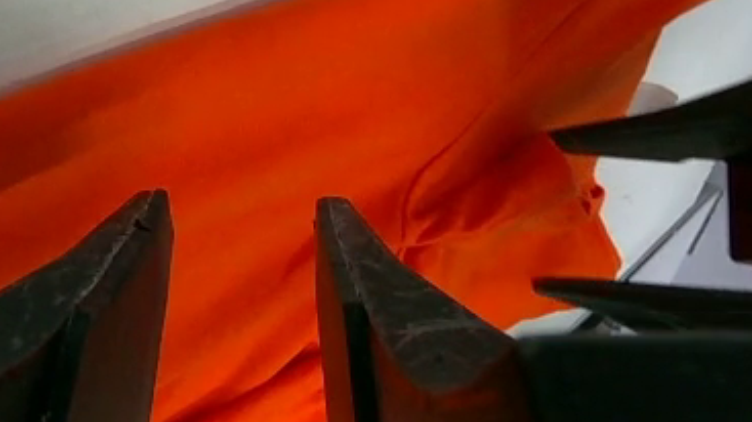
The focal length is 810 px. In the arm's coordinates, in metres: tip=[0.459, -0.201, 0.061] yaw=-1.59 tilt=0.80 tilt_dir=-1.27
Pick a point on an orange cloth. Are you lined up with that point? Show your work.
Orange cloth: at (396, 87)
Going straight down, the gripper lands at: (116, 122)
Error right in the image ≈ 0.092 m
Error up in the image ≈ -0.033 m, ignoring height (the point only appears above the landing spot because of the viewpoint)
Image right, in the arm's axes = (cos(yaw), sin(yaw)) = (cos(-1.59), sin(-1.59)) = (-0.019, -1.000)
Image up, in the arm's axes = (-sin(yaw), cos(yaw)) = (1.000, -0.019)
Move = error right · image right + error up · image up = 0.092 · (-0.019, -1.000) + (-0.033) · (1.000, -0.019) = (-0.035, -0.091) m
Goal = tip + move = (0.459, -0.201) + (-0.035, -0.091) = (0.424, -0.292) m
Length of the move = √((-0.035)² + (-0.091)²) = 0.097 m
Lined up (within 0.02 m)? 0.097 ≥ 0.02, so no
